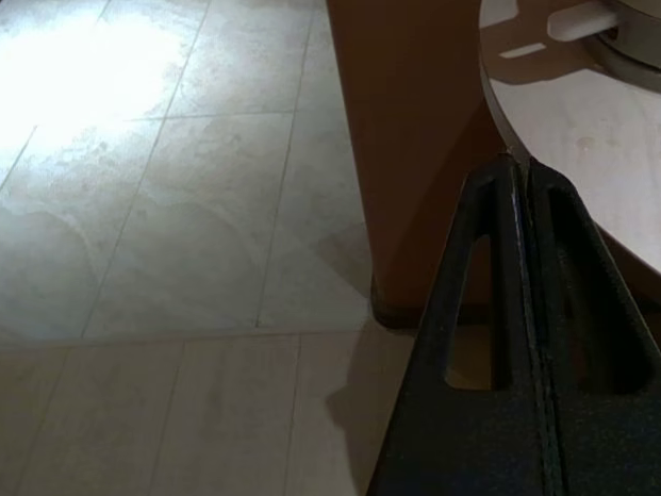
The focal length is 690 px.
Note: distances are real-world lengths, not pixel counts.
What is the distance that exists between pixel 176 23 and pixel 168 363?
1048mm

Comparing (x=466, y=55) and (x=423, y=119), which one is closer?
(x=466, y=55)

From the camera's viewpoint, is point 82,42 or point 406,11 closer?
point 406,11

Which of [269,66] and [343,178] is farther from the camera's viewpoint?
[269,66]

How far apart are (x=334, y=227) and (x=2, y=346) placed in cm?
60.3

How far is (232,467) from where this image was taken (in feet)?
3.536

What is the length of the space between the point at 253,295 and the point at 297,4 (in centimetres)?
96.3

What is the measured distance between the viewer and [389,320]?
1.185 meters

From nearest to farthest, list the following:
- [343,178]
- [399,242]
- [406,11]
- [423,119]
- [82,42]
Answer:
[406,11] → [423,119] → [399,242] → [343,178] → [82,42]

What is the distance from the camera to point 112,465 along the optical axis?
1120mm

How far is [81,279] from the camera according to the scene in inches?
54.13

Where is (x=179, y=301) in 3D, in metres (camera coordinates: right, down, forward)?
(-0.259, 0.093, 1.298)

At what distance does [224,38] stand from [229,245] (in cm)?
70.7

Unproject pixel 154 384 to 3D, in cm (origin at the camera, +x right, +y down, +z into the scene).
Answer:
(-27.6, 22.0, 119.8)

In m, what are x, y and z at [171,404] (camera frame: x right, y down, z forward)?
(-0.242, 0.247, 1.165)

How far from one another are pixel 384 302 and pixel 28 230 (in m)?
0.760

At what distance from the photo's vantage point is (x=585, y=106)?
38.3cm

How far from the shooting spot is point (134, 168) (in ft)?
5.075

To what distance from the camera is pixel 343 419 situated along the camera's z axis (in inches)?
42.94

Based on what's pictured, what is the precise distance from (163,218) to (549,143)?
1.159 metres

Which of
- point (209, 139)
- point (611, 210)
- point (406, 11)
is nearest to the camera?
point (611, 210)

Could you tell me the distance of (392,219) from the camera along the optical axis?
3.336ft

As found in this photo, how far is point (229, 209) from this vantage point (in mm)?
1426
